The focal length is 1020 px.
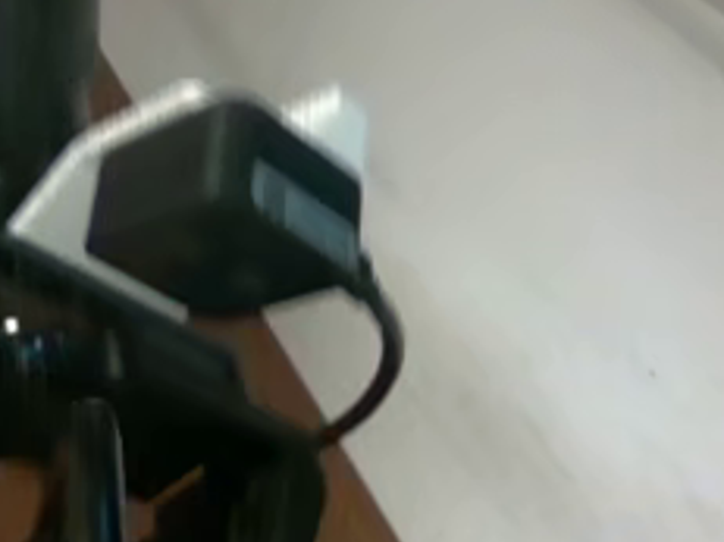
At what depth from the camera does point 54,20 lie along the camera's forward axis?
246mm

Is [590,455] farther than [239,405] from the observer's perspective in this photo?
Yes

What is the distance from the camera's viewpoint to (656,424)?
56.8 centimetres

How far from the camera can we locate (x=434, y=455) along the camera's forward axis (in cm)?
68.6

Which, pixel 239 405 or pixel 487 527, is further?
pixel 487 527

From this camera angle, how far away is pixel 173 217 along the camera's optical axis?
0.195m

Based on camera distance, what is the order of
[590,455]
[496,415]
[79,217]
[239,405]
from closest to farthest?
[79,217], [239,405], [590,455], [496,415]

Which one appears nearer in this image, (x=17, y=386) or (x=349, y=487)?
(x=17, y=386)

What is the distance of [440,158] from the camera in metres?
0.664

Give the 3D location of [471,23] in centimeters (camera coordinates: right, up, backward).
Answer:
(6.2, 14.9, -63.8)

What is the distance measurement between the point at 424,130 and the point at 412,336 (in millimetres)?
134

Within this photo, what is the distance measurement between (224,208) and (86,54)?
0.338 ft

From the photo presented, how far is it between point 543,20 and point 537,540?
29.5cm

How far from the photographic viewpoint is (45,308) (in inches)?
8.72

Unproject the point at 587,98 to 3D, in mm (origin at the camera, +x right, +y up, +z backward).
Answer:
(115, 92, -584)

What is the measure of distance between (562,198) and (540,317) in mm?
69

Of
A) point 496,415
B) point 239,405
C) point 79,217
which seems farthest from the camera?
point 496,415

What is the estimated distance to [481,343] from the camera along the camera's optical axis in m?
0.651

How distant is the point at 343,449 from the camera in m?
0.749

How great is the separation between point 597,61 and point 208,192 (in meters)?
0.427

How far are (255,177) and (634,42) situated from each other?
1.364 ft

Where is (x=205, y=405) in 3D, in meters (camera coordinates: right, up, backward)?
(-0.037, -0.032, -0.241)

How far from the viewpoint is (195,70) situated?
864mm
